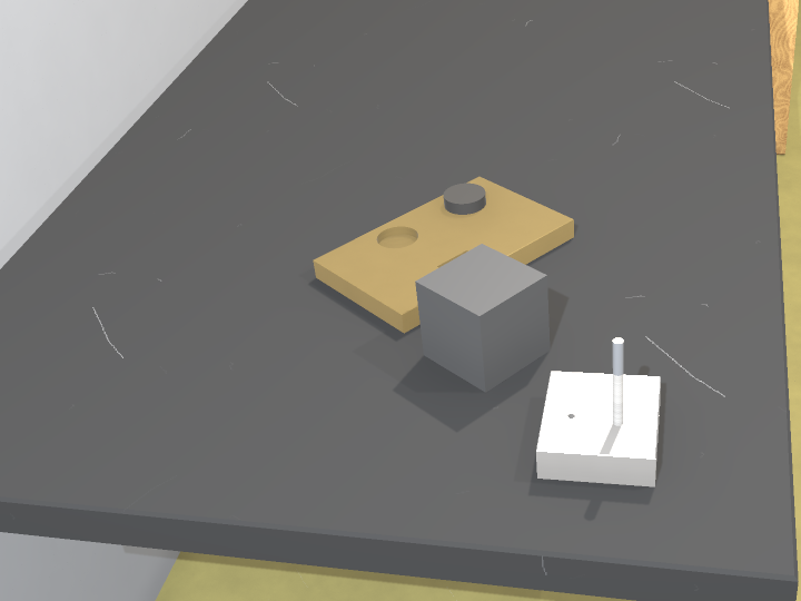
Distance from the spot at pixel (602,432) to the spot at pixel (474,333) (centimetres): 10 cm
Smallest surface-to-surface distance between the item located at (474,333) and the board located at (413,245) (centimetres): 3 cm
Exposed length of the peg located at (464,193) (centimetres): 1 cm
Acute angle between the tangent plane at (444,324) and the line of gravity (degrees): 0 degrees
